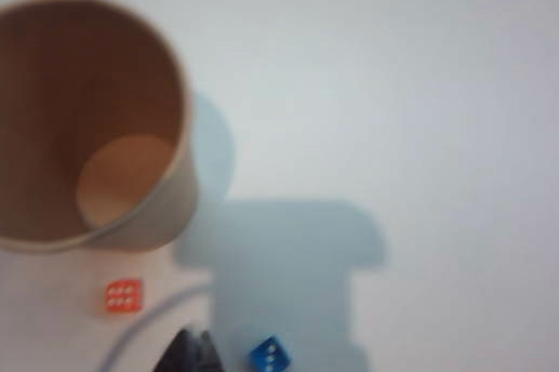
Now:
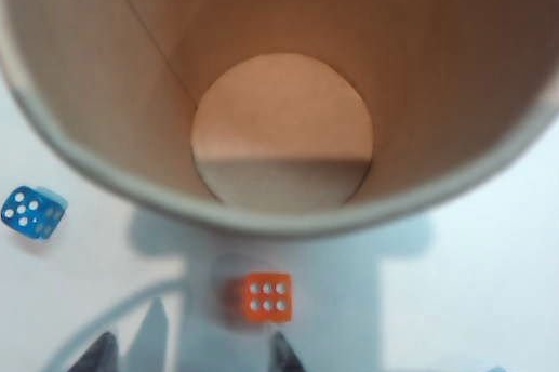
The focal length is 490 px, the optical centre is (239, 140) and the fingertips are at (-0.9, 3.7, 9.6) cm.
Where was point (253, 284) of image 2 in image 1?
[111, 290]
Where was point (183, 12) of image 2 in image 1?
[53, 125]
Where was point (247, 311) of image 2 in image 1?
[107, 307]
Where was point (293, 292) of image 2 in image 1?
[143, 293]
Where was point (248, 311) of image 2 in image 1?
[108, 309]
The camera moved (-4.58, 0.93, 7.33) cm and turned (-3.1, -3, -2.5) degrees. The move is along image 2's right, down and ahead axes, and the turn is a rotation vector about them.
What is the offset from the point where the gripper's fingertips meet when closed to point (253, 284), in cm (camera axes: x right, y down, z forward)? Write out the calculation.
In image 1: (111, 290)
Lens distortion: small
Corrected for the turn = (111, 290) rotated by (3.1, 3, 2.5) degrees = (134, 255)
Parallax in x = 134 - 253 = -119 px
Pixels from centre = 134 - 239 = -105 px
Depth = (focal length · move right - pixels from centre · move ahead) / parallax = (490 · (-4.58) - (-105) · 7.33) / (-119) = (-2244.2 - (-769.65)) / (-119) = -1474.55 / (-119) = 12.4 cm
Right of the camera = (x - centre x) · depth / focal length = (253 - 239) · 12.4 / 490 = 0.4 cm
Down from the camera = (y - centre y) · depth / focal length = (284 - 140) · 12.4 / 490 = 3.6 cm
From the fingertips = (right, down, depth) - fingertips = (0.4, 3.6, 12.4) - (-0.9, 3.7, 9.6) = (1.3, -0.1, 2.8) cm
Between the fingers? no
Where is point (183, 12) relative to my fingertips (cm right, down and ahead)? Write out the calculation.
In image 1: (53, 125)
Lens distortion: small
Corrected for the turn = (53, 125) rotated by (3.1, 3, 2.5) degrees = (83, 91)
Parallax in x = 83 - 183 = -100 px
Pixels from centre = 83 - 239 = -156 px
Depth = (focal length · move right - pixels from centre · move ahead) / parallax = (490 · (-4.58) - (-156) · 7.33) / (-100) = (-2244.2 - (-1143.48)) / (-100) = -1100.72 / (-100) = 11.0 cm
Right of the camera = (x - centre x) · depth / focal length = (183 - 239) · 11.0 / 490 = -1.3 cm
Down from the camera = (y - centre y) · depth / focal length = (12 - 140) · 11.0 / 490 = -2.9 cm
From the fingertips = (right, down, depth) - fingertips = (-1.3, -2.9, 11.0) - (-0.9, 3.7, 9.6) = (-0.4, -6.6, 1.4) cm
Between the fingers? no
